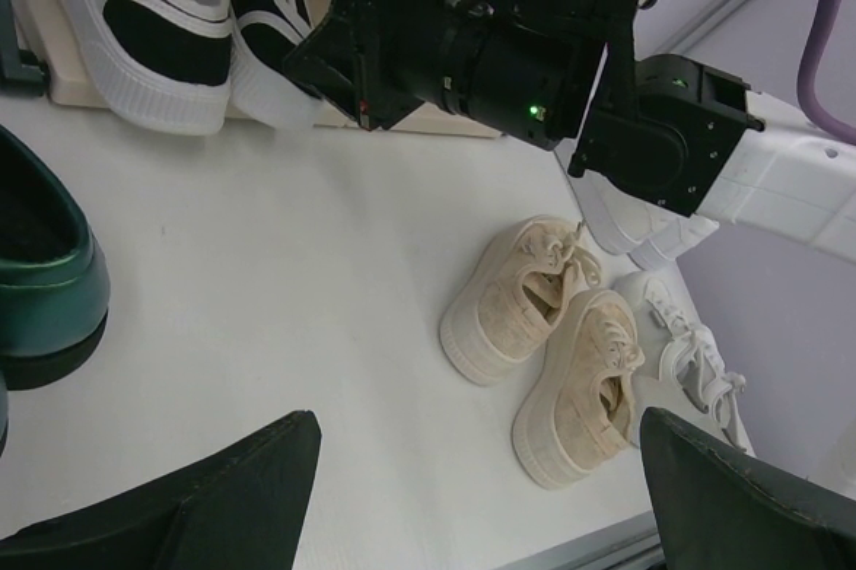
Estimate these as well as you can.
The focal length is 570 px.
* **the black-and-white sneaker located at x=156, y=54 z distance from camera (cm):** 32.4
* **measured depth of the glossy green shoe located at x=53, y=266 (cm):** 23.0
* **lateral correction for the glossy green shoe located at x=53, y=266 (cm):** 17.4 to the left
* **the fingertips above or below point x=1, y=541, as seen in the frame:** above
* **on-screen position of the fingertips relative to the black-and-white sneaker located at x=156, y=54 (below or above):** below
